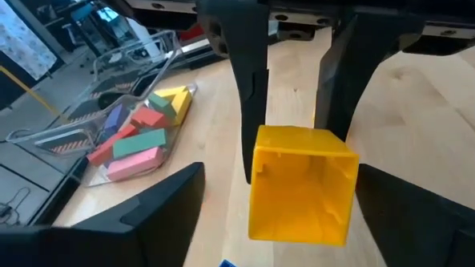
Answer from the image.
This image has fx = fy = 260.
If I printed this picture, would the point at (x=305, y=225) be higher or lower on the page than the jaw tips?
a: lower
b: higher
a
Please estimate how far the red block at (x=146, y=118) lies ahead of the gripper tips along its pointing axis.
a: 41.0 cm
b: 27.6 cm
b
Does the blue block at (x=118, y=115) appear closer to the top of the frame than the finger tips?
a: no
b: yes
b
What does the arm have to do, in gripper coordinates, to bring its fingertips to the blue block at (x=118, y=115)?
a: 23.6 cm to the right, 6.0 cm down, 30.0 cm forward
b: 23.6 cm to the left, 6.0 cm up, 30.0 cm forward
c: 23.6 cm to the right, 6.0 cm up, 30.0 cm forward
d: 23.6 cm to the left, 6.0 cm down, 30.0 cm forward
d
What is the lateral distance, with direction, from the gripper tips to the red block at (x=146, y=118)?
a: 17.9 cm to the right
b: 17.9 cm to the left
b
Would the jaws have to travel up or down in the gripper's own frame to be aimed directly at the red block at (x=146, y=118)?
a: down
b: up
a
